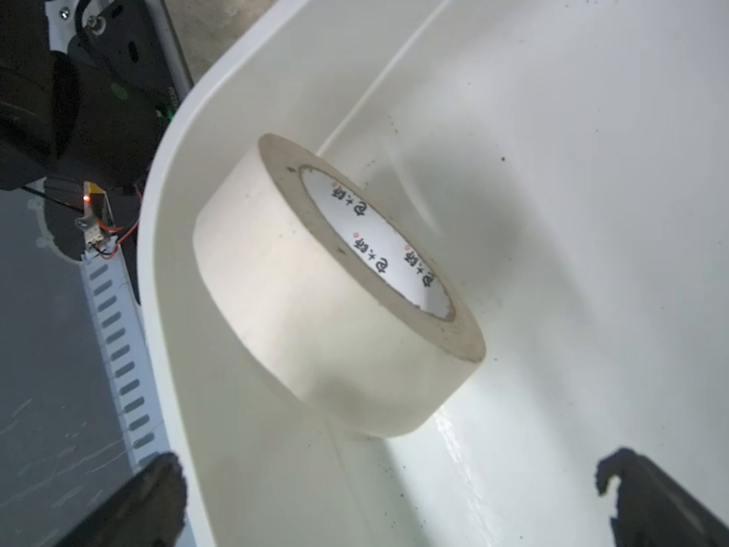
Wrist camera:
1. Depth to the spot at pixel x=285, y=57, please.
The depth is 0.17 m.
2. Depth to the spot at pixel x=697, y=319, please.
The depth is 0.18 m.
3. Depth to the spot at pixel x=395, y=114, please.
The depth is 0.23 m.
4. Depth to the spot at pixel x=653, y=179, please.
The depth is 0.18 m.
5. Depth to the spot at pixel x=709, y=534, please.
The depth is 0.07 m.
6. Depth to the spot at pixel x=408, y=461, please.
The depth is 0.23 m.
